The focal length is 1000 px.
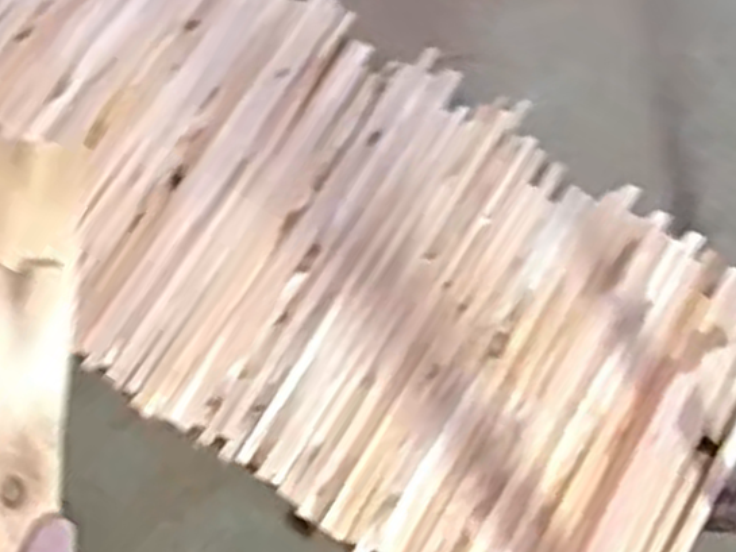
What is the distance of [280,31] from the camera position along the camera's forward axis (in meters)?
1.194

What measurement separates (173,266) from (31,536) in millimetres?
661

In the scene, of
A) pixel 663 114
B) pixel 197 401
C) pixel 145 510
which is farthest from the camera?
pixel 663 114

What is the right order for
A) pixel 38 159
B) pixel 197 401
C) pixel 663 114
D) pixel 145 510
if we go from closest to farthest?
pixel 38 159 < pixel 197 401 < pixel 145 510 < pixel 663 114

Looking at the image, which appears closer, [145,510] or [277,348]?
[277,348]

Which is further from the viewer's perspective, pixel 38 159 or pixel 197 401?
pixel 197 401

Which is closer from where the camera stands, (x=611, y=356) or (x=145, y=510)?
(x=611, y=356)

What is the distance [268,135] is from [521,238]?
1.025 feet

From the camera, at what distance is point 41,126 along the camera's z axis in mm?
1129

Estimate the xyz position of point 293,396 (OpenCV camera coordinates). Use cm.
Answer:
(-8.5, 12.9, 110.2)

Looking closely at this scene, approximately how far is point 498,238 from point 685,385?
9.62 inches

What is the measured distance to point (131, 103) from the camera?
114.6 centimetres

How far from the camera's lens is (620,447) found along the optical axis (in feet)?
3.690

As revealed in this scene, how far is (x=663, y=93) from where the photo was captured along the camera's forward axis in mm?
1540

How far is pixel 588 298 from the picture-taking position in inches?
45.80

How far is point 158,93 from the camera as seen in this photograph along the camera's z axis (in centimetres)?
115.1

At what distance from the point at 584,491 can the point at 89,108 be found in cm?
69.1

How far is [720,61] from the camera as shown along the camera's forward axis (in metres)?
1.562

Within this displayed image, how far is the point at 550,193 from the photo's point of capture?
118.0 centimetres

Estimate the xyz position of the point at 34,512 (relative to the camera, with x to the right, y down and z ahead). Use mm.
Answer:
(-162, 114, 477)

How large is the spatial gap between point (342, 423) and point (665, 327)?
372 millimetres

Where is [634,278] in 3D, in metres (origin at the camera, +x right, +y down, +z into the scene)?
(0.290, 0.000, 1.174)

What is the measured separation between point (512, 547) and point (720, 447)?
22.9cm
